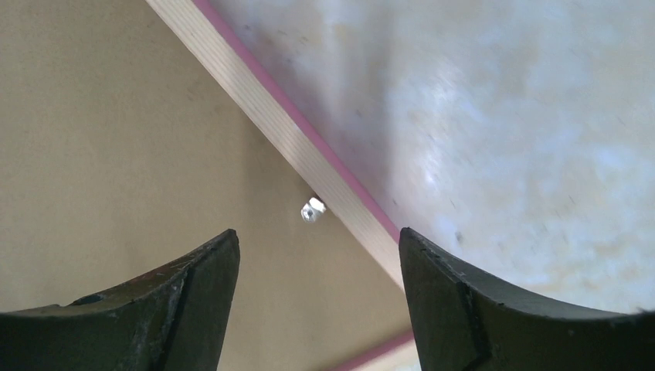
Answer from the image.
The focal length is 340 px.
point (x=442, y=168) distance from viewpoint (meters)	0.180
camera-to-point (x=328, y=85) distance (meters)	0.166
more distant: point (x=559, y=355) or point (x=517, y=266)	point (x=517, y=266)
